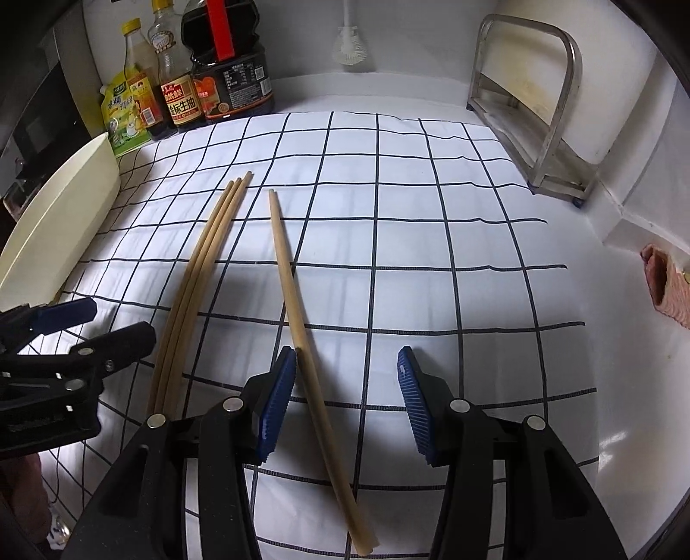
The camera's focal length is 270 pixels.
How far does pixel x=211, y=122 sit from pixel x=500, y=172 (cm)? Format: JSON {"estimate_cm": 34.2}
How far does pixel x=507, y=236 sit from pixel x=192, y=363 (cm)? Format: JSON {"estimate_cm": 20.6}
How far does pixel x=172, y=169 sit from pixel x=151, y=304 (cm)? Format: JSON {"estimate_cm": 18.8}
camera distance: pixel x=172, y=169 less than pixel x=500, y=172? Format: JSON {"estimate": false}
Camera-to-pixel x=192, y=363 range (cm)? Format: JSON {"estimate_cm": 12.7}
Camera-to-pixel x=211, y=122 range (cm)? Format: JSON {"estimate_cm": 26.1}
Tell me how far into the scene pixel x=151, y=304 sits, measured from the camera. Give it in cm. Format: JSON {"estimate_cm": 14.7}
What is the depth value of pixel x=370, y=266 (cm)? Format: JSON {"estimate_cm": 15.2}
